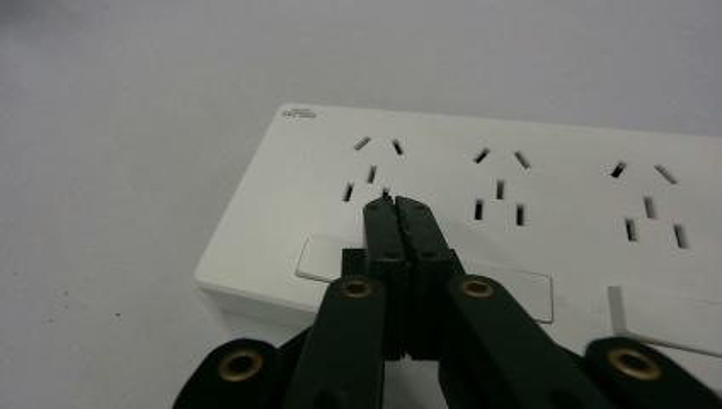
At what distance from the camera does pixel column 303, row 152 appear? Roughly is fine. 14 centimeters.
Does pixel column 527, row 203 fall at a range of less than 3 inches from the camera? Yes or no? No.
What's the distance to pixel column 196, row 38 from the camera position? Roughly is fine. 25 centimeters.
